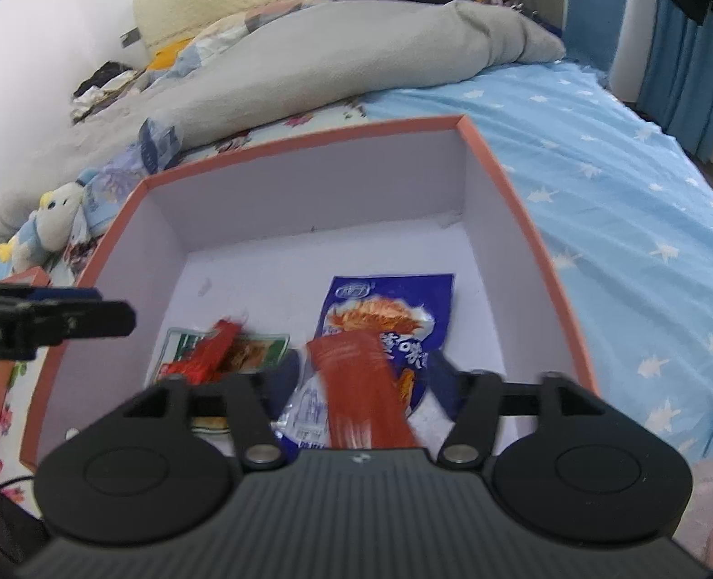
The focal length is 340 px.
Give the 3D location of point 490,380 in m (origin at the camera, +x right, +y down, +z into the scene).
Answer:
(0.038, 0.026, 0.087)

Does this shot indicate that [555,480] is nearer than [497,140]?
Yes

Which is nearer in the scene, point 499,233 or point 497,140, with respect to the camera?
point 499,233

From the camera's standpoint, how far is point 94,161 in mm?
509

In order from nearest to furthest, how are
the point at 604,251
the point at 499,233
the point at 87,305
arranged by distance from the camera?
the point at 87,305 → the point at 499,233 → the point at 604,251

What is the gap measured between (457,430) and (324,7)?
2.995 feet

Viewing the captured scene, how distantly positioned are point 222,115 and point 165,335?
41.5 cm

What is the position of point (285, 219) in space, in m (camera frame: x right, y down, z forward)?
(-0.075, -0.074, 0.347)

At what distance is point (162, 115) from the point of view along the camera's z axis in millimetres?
424

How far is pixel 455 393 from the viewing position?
94mm

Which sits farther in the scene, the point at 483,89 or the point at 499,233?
the point at 483,89

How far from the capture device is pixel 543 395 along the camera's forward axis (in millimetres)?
74

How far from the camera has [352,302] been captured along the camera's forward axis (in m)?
0.28

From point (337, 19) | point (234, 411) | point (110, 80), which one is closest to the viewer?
point (234, 411)

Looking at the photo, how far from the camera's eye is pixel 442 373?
0.11 metres

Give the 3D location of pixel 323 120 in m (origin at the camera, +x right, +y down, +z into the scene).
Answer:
(-0.056, -0.280, 0.508)

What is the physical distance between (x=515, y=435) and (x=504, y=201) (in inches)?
5.90

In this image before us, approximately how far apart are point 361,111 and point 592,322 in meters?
0.46

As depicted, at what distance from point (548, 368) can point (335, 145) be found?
0.24 meters

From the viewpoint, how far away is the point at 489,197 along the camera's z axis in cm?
22.8

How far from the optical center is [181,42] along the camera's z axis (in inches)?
49.35

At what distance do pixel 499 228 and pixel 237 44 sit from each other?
867mm

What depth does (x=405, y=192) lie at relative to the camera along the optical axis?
31.7 centimetres
